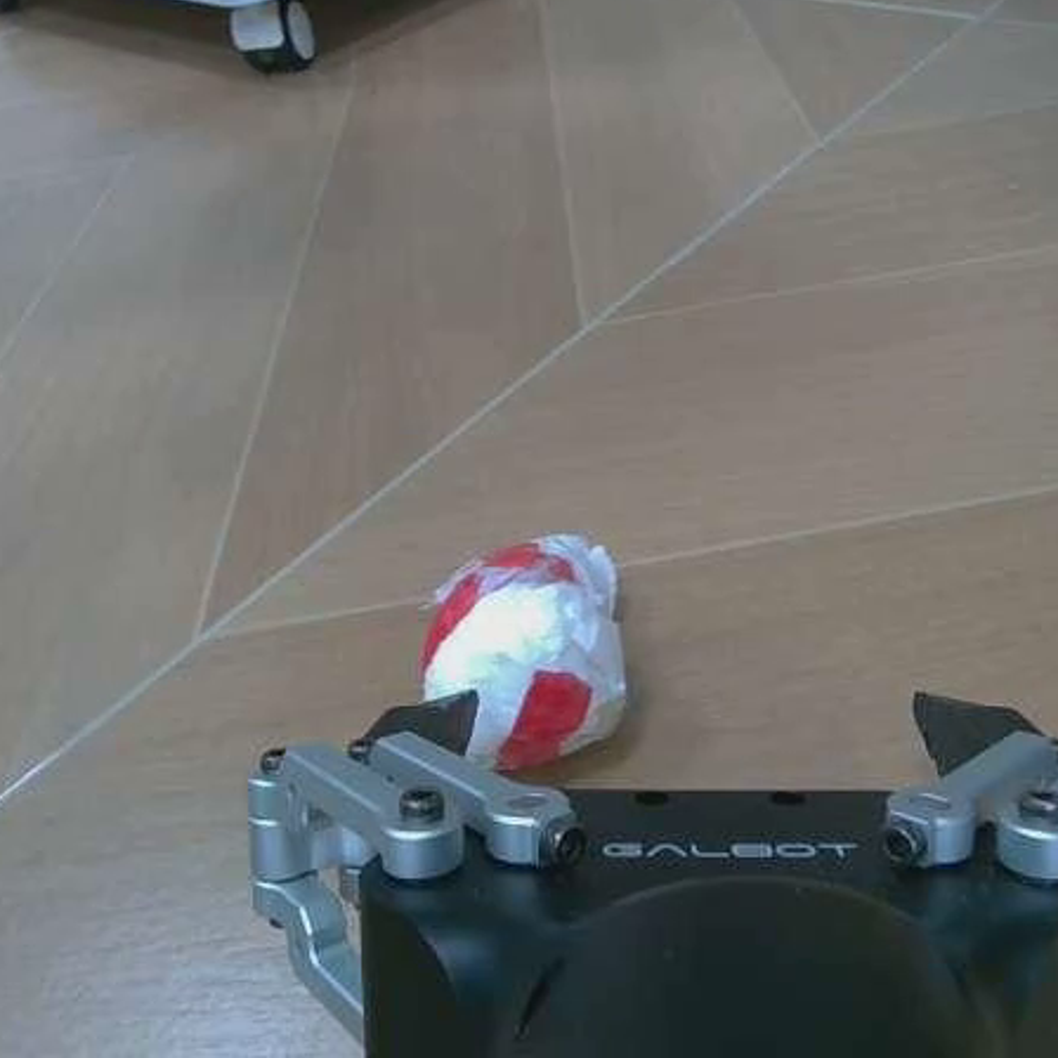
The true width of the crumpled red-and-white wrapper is 2.1 inches.
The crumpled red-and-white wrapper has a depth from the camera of 9.0 inches.
